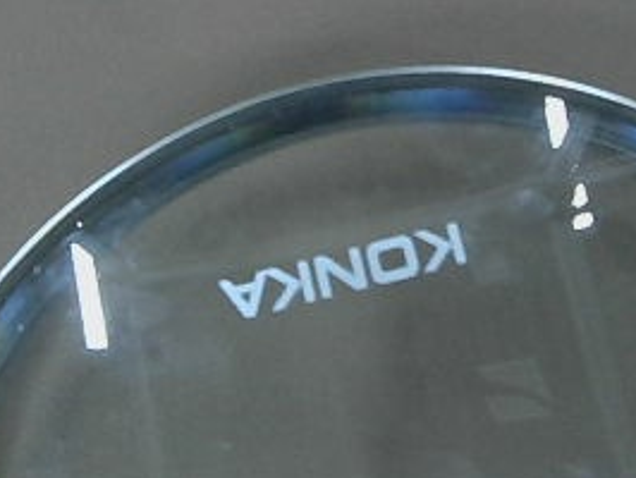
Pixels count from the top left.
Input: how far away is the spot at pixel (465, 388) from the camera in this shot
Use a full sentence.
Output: The depth of the spot at pixel (465, 388) is 0.192 metres.
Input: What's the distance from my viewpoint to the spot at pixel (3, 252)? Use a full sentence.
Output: The z-distance from the camera to the spot at pixel (3, 252) is 0.196 metres.
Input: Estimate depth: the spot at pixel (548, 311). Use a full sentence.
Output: The distance between the lens and the spot at pixel (548, 311) is 0.191 metres.
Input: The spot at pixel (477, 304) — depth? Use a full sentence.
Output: The distance from the camera to the spot at pixel (477, 304) is 0.191 metres.
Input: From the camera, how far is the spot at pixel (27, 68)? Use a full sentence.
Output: Along the camera's viewing axis, the spot at pixel (27, 68) is 0.194 metres out.
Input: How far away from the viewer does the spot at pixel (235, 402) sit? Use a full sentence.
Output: From where the picture was taken, the spot at pixel (235, 402) is about 0.194 metres away.
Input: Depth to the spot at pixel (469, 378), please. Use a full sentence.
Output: The spot at pixel (469, 378) has a depth from the camera of 0.192 metres.
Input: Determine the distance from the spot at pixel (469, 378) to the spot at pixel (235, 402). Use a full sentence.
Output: A straight line from the spot at pixel (469, 378) to the spot at pixel (235, 402) would be 0.040 metres long.
